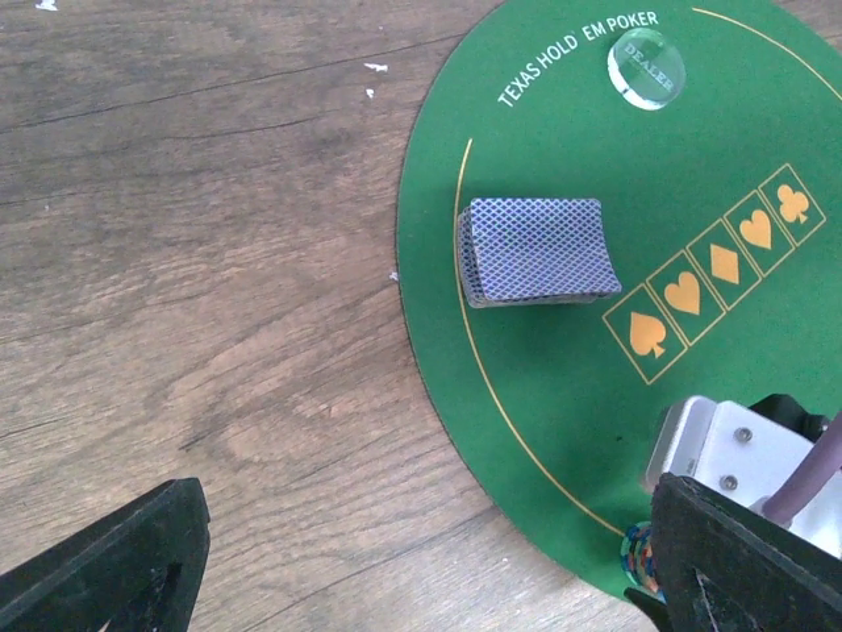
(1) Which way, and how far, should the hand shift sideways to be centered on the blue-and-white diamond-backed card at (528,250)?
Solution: 58 mm to the right.
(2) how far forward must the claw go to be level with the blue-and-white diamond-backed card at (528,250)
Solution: 219 mm.
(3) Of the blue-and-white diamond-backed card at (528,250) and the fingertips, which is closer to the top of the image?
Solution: The blue-and-white diamond-backed card at (528,250).
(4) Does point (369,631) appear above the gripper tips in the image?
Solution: No.
